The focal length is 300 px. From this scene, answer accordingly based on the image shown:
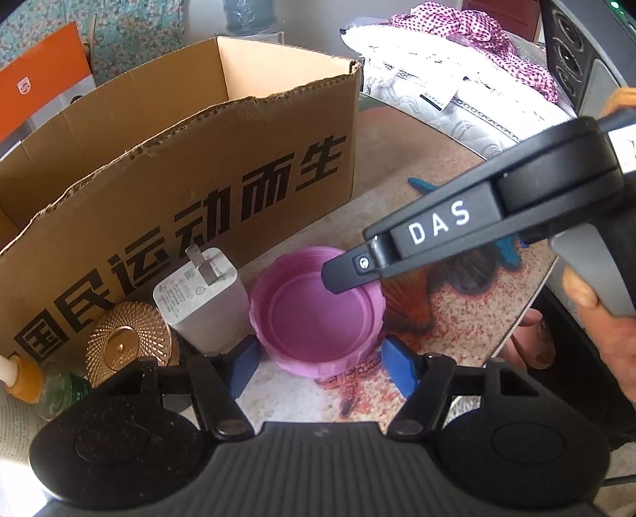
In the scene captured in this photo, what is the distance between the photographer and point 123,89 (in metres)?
0.207

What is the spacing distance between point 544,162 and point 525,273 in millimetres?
180

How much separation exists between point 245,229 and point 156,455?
0.142 m

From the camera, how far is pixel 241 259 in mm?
191

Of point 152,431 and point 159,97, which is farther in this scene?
point 159,97

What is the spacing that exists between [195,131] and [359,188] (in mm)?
158

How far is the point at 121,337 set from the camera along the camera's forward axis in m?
0.122

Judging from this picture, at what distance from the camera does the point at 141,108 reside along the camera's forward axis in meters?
0.236

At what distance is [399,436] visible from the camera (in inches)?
2.29

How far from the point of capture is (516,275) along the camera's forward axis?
18.8 centimetres

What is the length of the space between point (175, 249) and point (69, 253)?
5.9 centimetres

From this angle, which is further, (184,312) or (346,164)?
(346,164)

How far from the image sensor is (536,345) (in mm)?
582

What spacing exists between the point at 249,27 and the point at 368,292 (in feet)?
5.162

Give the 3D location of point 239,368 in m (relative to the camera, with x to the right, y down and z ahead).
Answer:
(-0.032, 0.039, 0.112)

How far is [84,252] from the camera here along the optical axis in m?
0.104

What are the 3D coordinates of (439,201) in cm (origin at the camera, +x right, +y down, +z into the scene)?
(3.3, -1.9, 7.5)

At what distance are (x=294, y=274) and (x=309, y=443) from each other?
11.6 centimetres

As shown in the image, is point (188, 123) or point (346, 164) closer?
point (188, 123)

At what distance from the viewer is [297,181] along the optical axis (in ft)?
0.564

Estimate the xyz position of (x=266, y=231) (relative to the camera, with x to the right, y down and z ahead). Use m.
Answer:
(-0.034, -0.026, 0.187)

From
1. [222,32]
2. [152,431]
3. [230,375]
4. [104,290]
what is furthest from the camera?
[222,32]

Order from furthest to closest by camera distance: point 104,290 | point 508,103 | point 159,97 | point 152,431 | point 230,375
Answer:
point 508,103, point 159,97, point 104,290, point 230,375, point 152,431
